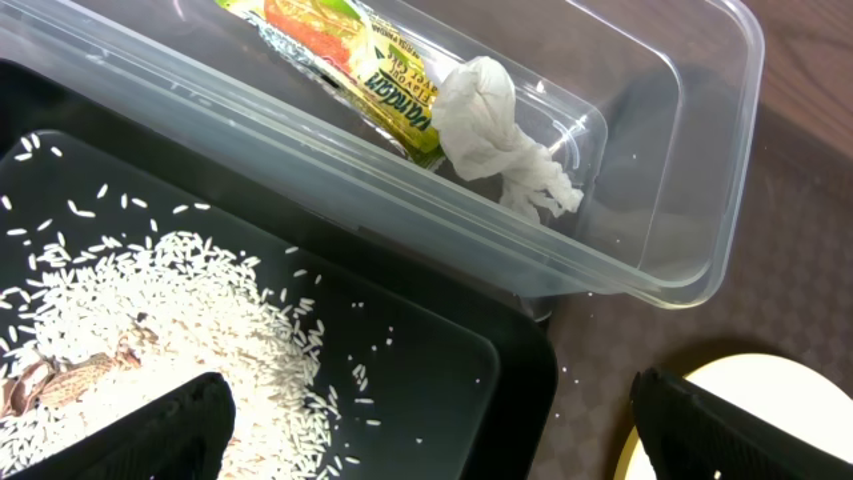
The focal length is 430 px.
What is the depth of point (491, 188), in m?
0.224
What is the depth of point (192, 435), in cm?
8.4
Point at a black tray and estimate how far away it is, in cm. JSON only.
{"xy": [463, 375], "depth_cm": 21.5}
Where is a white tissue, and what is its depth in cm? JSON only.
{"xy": [487, 146], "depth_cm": 19.3}
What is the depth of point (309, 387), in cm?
19.7
